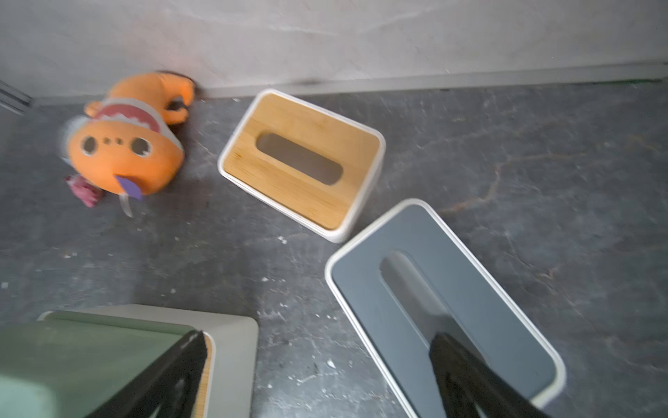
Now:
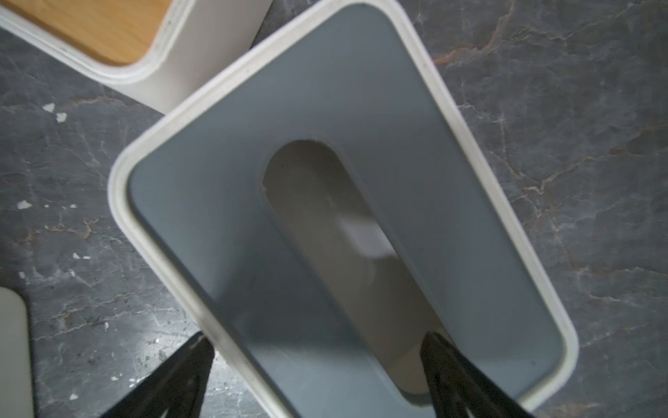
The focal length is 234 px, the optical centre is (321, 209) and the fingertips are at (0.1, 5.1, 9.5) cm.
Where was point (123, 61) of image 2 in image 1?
[332, 228]
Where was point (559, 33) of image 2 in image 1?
[533, 186]
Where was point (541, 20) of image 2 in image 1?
[519, 181]
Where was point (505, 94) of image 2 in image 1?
[506, 220]
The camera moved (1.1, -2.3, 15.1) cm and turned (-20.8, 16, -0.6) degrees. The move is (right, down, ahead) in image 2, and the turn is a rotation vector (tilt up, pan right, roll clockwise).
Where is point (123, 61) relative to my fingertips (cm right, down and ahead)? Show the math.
In image 1: (332, 228)
Lens distortion: small
With the camera's turn undone = (332, 228) rotated by (20.8, -16, 0.6) degrees = (264, 140)
Disparity in x = 264 - 123 = 141 px
Pixels from centre = 264 - 321 = -57 px
Depth = (focal length * move right - pixels from centre * move ahead) / disparity = (234 * 1.1 - (-57) * 15.1) / 141 = (257.4 - (-860.7)) / 141 = 1118.1 / 141 = 7.9 cm
Right of the camera ~ -6.7 cm
Down from the camera ~ -4.7 cm
Offset = (right, down, depth) - fingertips = (-6.7, -4.7, 7.9) - (0.1, 5.1, 9.5) = (-6.8, -9.8, -1.6) cm
If I closed now, would that point be between the fingertips? no
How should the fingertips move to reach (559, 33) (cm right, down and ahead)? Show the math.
In image 1: (533, 186)
Lens distortion: small
With the camera's turn undone = (533, 186) rotated by (20.8, -16, 0.6) degrees = (450, 108)
Disparity in x = 450 - 559 = -109 px
Pixels from centre = 450 - 321 = 129 px
Depth = (focal length * move right - pixels from centre * move ahead) / disparity = (234 * 1.1 - 129 * 15.1) / (-109) = (257.4 - 1947.9) / (-109) = -1690.5 / (-109) = 15.5 cm
Right of the camera ~ 15.8 cm
Down from the camera ~ -10.8 cm
Offset = (right, down, depth) - fingertips = (15.8, -10.8, 15.5) - (0.1, 5.1, 9.5) = (15.7, -15.9, 6.0) cm
If I closed now, would that point be between the fingertips? no
